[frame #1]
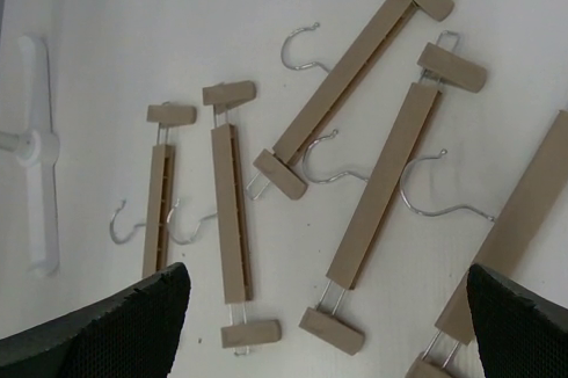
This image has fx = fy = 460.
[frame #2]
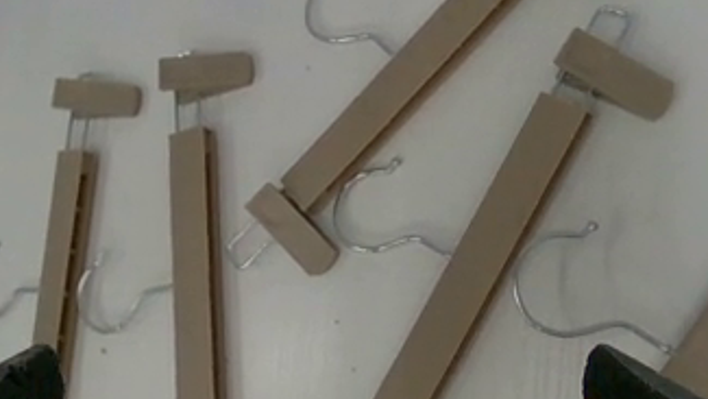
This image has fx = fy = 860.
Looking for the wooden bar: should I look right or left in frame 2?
right
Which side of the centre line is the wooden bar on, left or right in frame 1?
right
